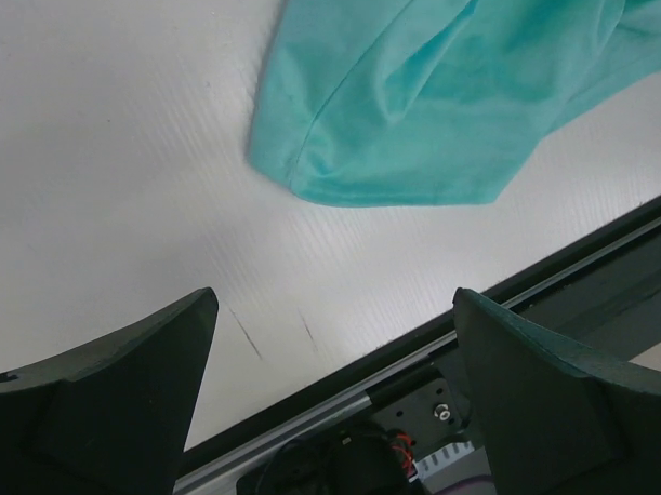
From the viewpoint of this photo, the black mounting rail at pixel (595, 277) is 38.1 cm away.
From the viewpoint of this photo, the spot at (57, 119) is 23.3 cm away.
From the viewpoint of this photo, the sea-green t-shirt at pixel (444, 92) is 28.0 cm away.
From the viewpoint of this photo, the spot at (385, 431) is 37.1 cm away.
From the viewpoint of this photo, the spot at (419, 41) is 26.0 cm away.
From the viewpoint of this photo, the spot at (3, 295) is 25.7 cm away.
